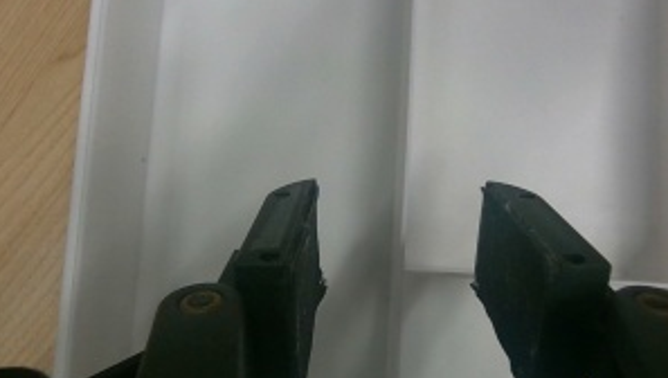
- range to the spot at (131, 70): 15.2 cm
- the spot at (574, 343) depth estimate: 7.3 cm
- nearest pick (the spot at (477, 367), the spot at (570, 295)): the spot at (570, 295)
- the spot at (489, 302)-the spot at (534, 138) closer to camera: the spot at (489, 302)
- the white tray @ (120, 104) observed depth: 14.8 cm
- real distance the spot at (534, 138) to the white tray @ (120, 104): 12.8 cm
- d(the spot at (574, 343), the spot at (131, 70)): 13.9 cm
